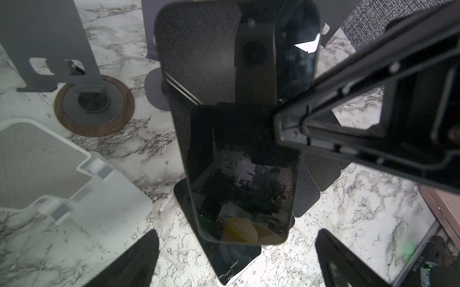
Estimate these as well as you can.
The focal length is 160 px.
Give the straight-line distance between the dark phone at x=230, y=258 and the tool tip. Estimated at 15.8 cm.
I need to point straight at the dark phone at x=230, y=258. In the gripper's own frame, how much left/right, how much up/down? Move the gripper 0.7 cm left and 14.0 cm down.
